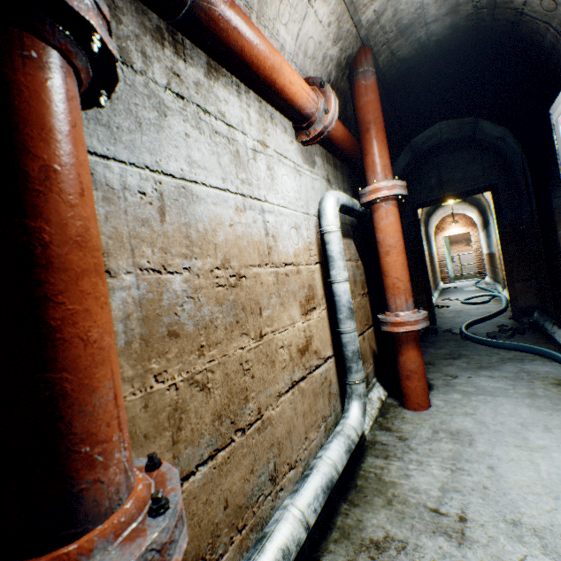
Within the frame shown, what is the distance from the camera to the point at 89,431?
504mm

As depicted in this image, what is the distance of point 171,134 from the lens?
102 centimetres

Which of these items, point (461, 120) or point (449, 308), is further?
point (449, 308)

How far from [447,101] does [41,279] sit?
4474 mm

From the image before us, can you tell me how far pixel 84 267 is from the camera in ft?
1.77

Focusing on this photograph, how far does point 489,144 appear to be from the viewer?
4363 millimetres

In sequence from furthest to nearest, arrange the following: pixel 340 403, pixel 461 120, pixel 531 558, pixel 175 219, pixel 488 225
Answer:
pixel 488 225 → pixel 461 120 → pixel 340 403 → pixel 531 558 → pixel 175 219

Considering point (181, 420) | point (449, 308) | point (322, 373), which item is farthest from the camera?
point (449, 308)

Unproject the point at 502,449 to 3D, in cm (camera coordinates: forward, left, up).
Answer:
(167, -130, -99)

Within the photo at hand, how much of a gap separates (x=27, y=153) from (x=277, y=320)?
1.11 m

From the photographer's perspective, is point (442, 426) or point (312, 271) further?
point (442, 426)

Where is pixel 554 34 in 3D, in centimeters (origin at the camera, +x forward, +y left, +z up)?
(200, -194, 174)

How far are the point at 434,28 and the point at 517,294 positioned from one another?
12.9 ft

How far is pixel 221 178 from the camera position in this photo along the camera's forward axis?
1.22 metres

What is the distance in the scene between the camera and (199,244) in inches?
41.8

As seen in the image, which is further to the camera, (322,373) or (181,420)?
(322,373)

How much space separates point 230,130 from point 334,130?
1.04 meters

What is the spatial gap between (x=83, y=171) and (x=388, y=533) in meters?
1.74

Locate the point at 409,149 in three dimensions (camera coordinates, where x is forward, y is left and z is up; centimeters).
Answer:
(444, -202, 206)

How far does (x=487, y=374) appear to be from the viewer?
2.71 m

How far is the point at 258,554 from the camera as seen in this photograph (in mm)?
949

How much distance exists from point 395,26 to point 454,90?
1.49 metres

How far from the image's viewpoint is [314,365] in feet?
5.54
